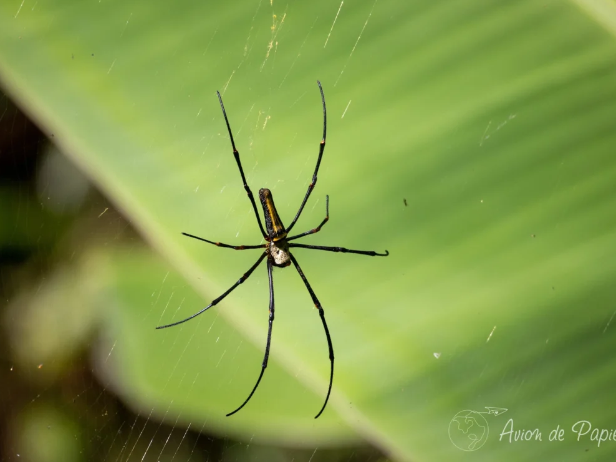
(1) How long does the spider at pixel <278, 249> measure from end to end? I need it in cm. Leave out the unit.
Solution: 15.0
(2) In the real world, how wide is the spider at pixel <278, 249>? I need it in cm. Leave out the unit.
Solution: 9.1
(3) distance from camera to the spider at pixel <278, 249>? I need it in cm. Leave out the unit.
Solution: 24.9
